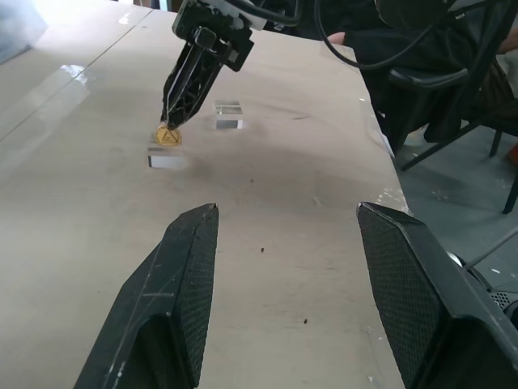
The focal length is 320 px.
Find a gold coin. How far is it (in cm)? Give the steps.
Pixel: (166, 137)
Edges: (155, 134), (180, 134)
Apparent size = 180 − 155 = 25 px
True size ≈ 2.1 cm
Distance from the camera = focal length × true size / apparent size = 320 × 2.1 / 25 = 26.9 cm
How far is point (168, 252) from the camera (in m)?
0.069
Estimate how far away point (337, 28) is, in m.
0.860
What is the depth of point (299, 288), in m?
0.210
